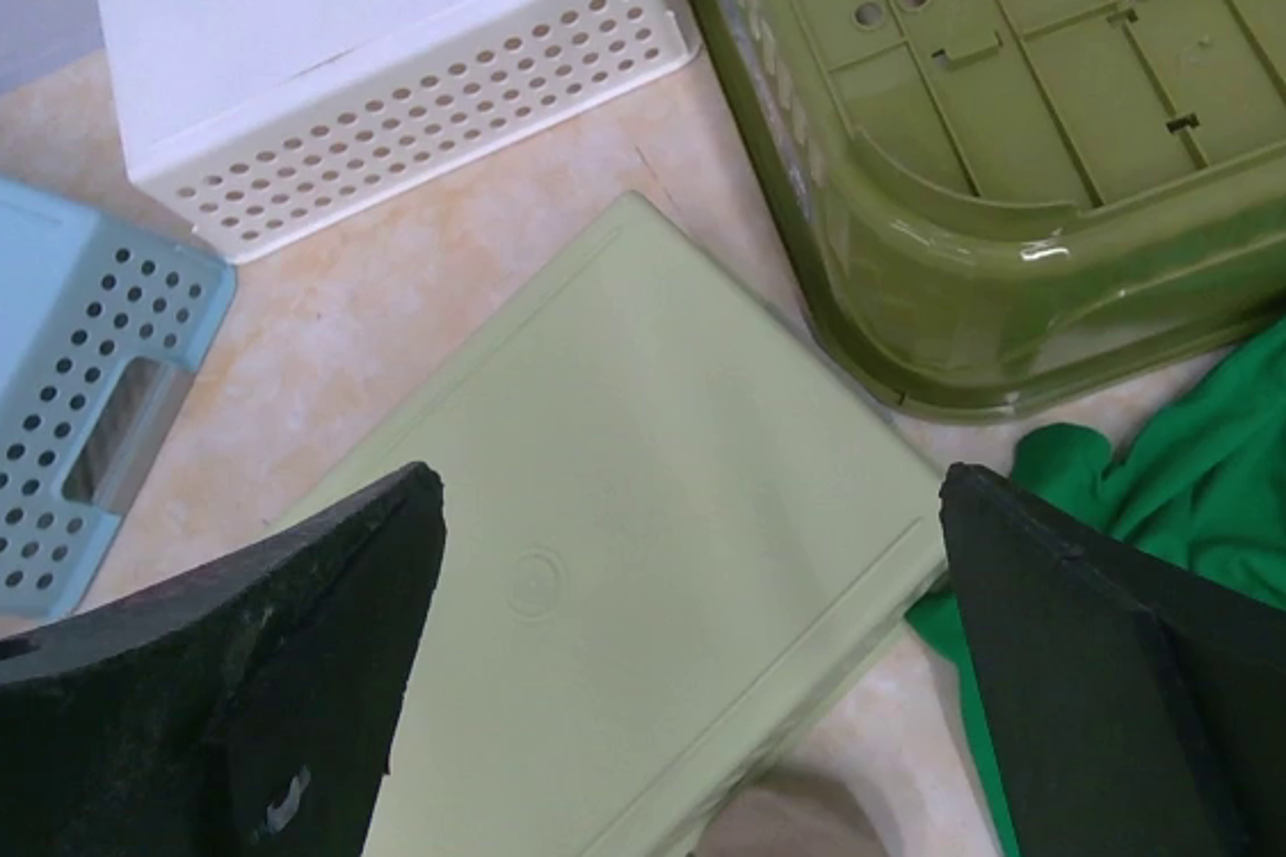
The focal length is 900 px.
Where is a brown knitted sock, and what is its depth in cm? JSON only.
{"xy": [793, 837], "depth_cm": 36.0}
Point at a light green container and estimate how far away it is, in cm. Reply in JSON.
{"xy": [1081, 76], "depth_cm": 27.3}
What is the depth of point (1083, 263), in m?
0.261
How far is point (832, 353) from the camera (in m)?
0.413
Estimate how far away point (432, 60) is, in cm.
40.7
